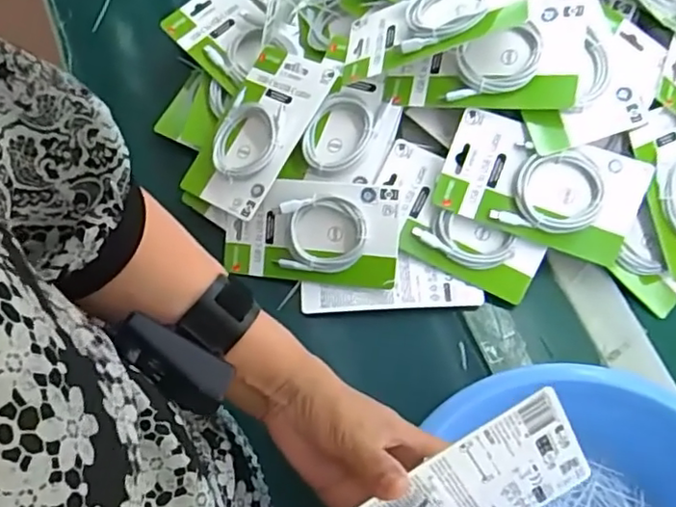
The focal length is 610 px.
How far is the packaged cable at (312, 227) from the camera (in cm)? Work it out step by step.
Endpoints: (226, 228), (398, 247)
Physical size ≈ 17.4 cm
Size in pixels = √((398 - 226)² + (247 - 228)²) = 173 px
Depth = focal length · physical size / size in pixels = 610 · 17.4 / 173 = 61.4 cm
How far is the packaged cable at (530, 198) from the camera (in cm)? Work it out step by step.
Endpoints: (447, 153), (637, 216)
Physical size ≈ 19.1 cm
Size in pixels = √((637 - 447)² + (216 - 153)²) = 200 px
Depth = focal length · physical size / size in pixels = 610 · 19.1 / 200 = 58.3 cm
